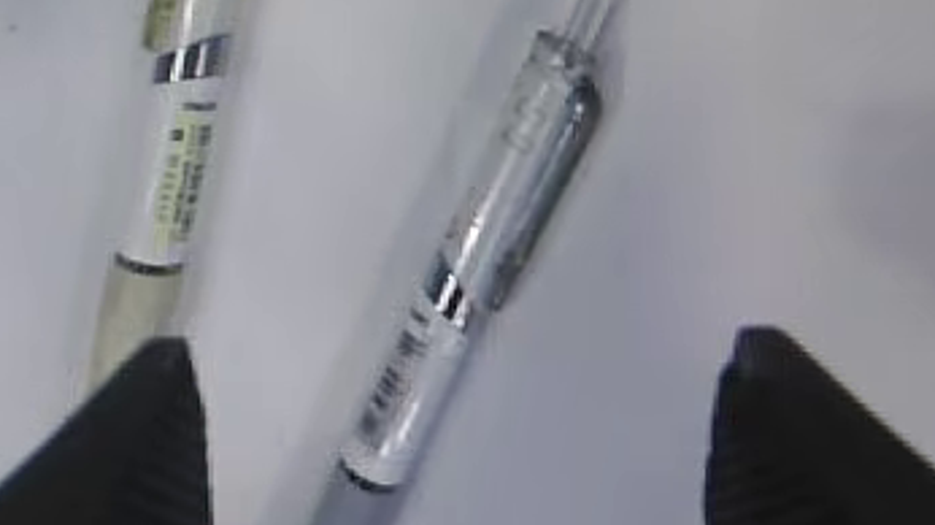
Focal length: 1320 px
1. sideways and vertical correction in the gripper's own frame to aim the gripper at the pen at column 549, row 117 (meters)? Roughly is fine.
right by 0.02 meters, down by 0.02 meters
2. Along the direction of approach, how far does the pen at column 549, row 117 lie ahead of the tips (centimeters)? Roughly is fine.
10 centimeters
